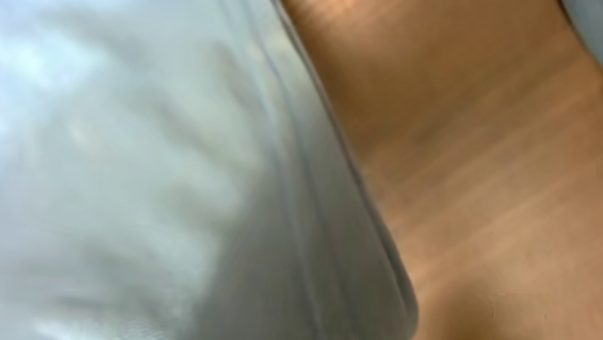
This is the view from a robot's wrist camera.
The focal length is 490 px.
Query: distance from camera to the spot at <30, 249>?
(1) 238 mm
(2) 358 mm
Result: 1
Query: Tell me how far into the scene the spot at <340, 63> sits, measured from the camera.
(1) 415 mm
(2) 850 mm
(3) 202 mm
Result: 3
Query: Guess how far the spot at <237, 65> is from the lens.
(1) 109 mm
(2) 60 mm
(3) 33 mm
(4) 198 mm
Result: 4
